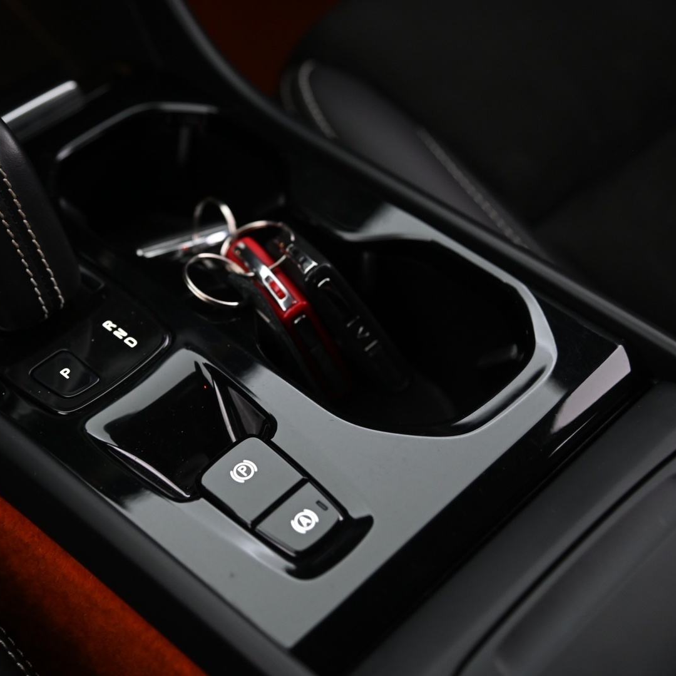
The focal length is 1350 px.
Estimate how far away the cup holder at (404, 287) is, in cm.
55.7
